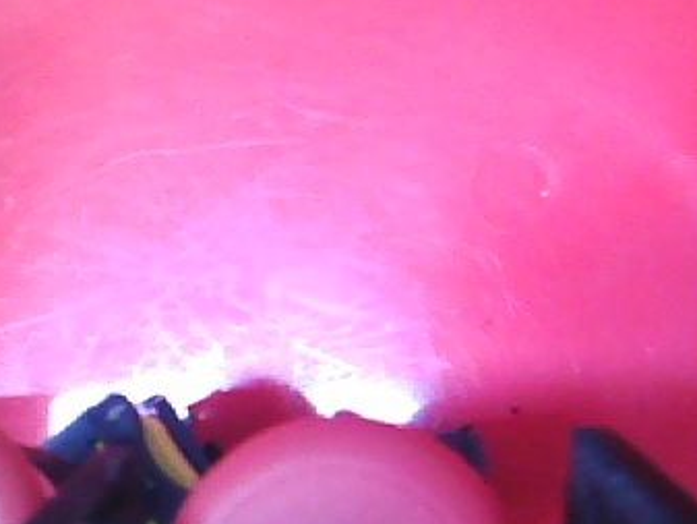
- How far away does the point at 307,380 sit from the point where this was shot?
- Approximately 185 mm.
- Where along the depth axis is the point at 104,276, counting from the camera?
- Approximately 194 mm.
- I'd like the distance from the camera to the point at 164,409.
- Approximately 183 mm.
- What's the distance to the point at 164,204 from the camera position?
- Approximately 193 mm.
